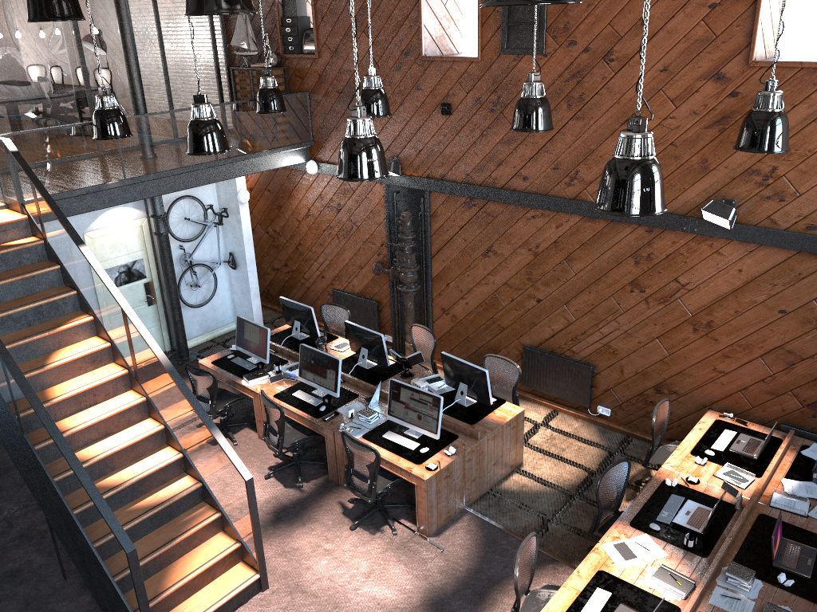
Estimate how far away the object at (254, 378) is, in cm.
903.6
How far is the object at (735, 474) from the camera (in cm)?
685.4
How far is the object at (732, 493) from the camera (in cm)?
656.3
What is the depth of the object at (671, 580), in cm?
563.4
